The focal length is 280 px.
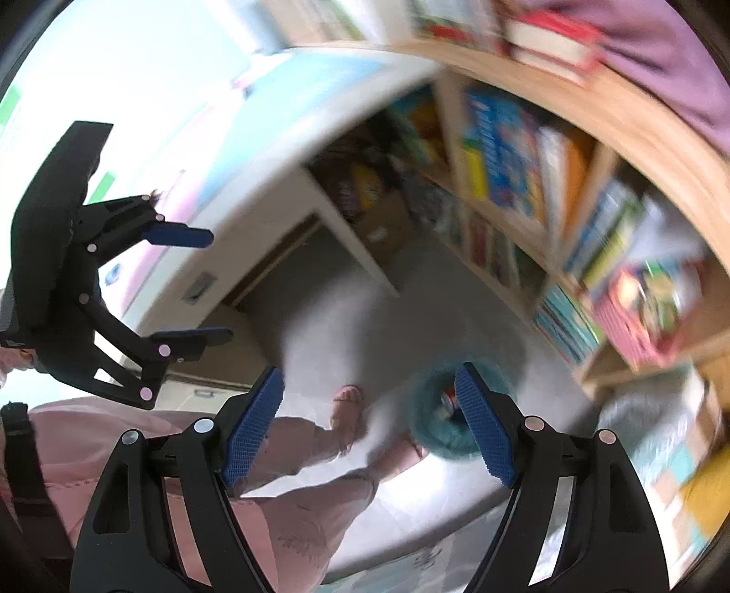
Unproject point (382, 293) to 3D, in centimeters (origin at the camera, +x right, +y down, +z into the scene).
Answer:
(5.1, -1.6, 102.0)

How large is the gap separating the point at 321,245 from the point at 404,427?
0.799 metres

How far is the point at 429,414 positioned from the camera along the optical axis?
0.684 m

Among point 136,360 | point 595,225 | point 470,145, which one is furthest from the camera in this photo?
point 470,145

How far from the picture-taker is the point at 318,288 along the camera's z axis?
1.112m

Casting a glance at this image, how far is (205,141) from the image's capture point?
0.439 meters

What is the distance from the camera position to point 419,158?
2.283 feet

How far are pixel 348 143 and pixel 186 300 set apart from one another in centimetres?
74.3

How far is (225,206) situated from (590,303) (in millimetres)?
643

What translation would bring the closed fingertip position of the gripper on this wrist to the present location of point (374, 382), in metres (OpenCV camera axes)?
(0.020, 0.254, 0.793)

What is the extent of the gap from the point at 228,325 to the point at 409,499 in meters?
0.906

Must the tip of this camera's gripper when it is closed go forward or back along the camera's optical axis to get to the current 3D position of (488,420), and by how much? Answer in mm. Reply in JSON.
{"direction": "back", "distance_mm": 49}

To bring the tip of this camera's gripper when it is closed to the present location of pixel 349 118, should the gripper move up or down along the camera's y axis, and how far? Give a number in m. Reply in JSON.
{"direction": "up", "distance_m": 0.251}

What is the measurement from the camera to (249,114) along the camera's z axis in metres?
0.400

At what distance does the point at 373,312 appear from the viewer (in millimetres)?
1007

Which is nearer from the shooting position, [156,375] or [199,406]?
[156,375]

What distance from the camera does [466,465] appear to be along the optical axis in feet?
2.379

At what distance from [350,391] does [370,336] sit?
0.204 m

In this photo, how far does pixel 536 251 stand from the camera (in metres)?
0.516

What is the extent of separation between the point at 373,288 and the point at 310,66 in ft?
2.532

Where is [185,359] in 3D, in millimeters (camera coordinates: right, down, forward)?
(-106, 36, 134)

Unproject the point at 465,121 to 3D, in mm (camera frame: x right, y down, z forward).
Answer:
(182, -333, 429)

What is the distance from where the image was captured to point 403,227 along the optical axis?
37.96 inches

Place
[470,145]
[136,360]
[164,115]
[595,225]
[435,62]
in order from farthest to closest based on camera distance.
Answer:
1. [164,115]
2. [470,145]
3. [595,225]
4. [435,62]
5. [136,360]

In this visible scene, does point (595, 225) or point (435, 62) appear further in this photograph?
point (595, 225)

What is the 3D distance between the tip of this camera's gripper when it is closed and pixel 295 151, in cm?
27.6

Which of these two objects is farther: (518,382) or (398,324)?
(398,324)
